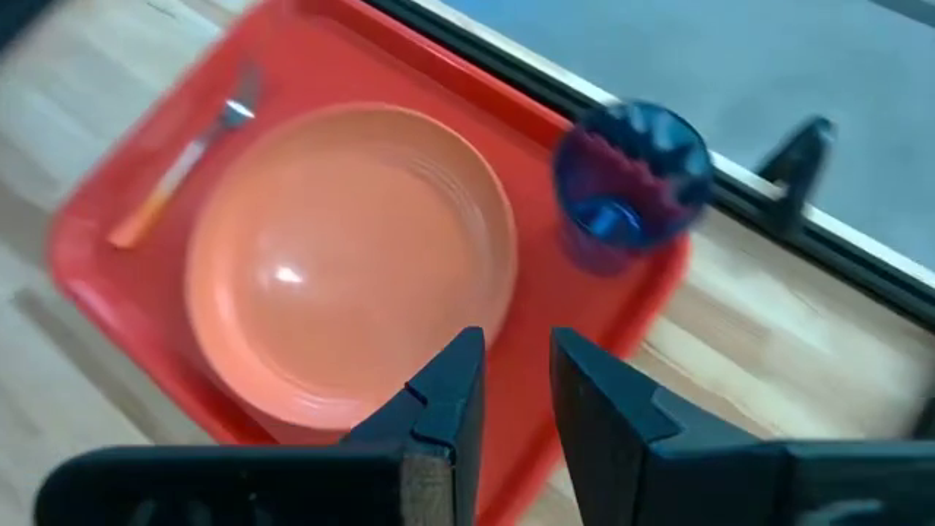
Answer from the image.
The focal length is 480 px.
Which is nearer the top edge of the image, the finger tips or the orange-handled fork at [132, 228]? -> the orange-handled fork at [132, 228]
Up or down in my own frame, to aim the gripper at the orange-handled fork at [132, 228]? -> down
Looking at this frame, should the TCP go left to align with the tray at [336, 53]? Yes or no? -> yes
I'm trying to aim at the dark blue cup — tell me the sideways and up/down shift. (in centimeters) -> 9.1 centimeters right, then 0.9 centimeters up
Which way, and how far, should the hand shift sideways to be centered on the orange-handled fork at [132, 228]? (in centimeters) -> 31.5 centimeters left
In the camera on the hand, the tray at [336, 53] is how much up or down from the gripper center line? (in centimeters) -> 8.6 centimeters up
